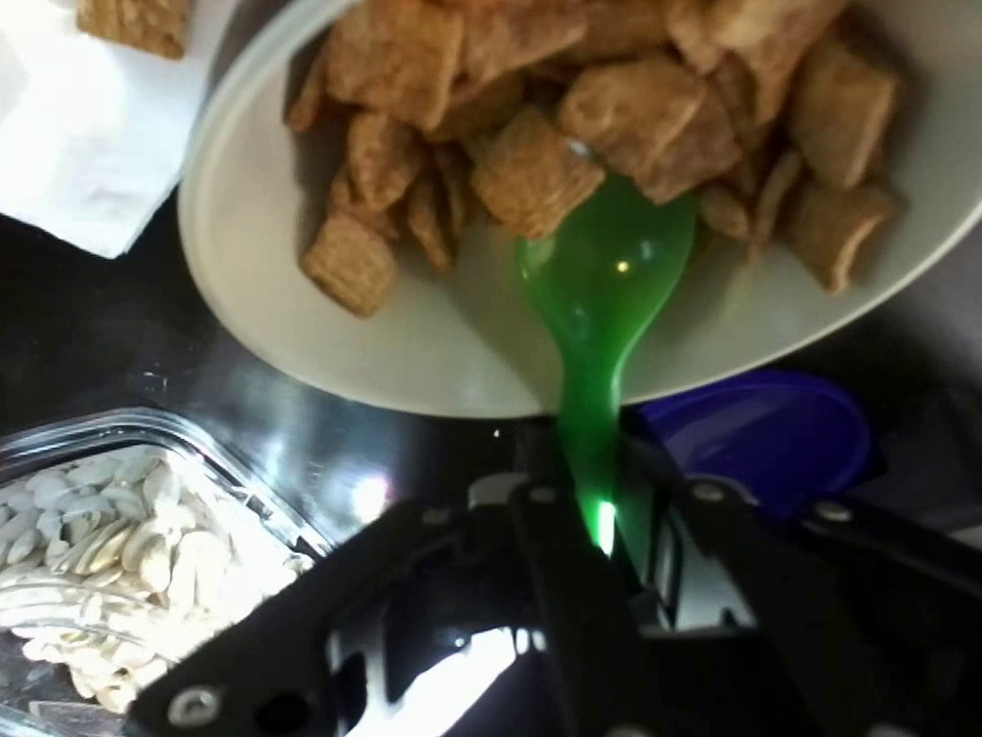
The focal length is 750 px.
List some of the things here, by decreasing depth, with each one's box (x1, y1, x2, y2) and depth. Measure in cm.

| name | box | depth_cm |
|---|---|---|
| brown cereal square | [300, 213, 397, 317] | 13.3 |
| brown cereal square | [471, 106, 606, 239] | 12.6 |
| brown cereal square | [633, 89, 743, 204] | 11.9 |
| brown cereal square | [559, 53, 706, 175] | 11.4 |
| brown cereal square | [787, 33, 903, 189] | 10.7 |
| brown cereal square | [326, 0, 463, 130] | 10.6 |

